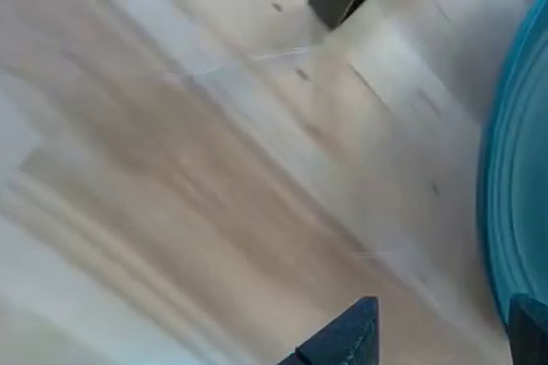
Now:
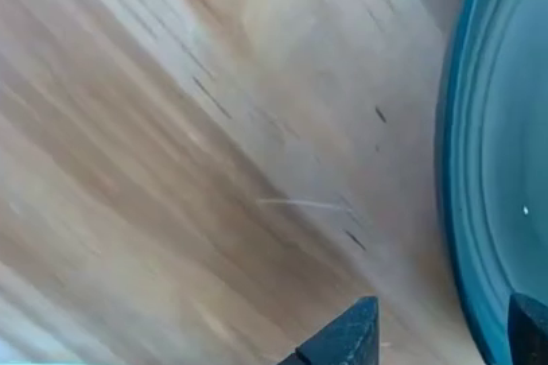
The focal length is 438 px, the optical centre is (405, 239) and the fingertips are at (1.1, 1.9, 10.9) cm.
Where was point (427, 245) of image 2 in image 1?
[474, 278]
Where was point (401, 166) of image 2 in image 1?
[451, 223]
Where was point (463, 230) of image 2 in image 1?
[498, 254]
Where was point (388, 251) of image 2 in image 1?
[446, 285]
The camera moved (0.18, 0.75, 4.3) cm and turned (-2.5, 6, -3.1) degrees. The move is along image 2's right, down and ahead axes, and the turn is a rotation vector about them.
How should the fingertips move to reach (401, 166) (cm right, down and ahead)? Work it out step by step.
Match in image 1: (451, 223)
Lens distortion: small
Corrected for the turn = (451, 223) rotated by (2.5, -6, 3.1) degrees = (406, 205)
Shift in y = 205 - 166 = 39 px
Pixels from centre = 205 - 239 = -34 px
Depth = (focal length * move down - pixels from centre * move ahead) / shift = (438 * 0.75 - (-34) * 4.3) / 39 = (328.5 - (-146.2)) / 39 = 474.7 / 39 = 12.2 cm
Right of the camera = (x - centre x) * depth / focal length = (401 - 405) * 12.2 / 438 = -0.1 cm
Down from the camera = (y - centre y) * depth / focal length = (166 - 239) * 12.2 / 438 = -2.0 cm
From the fingertips = (right, down, depth) - fingertips = (-0.1, -2.0, 12.2) - (1.1, 1.9, 10.9) = (-1.2, -3.9, 1.3) cm
Between the fingers? no
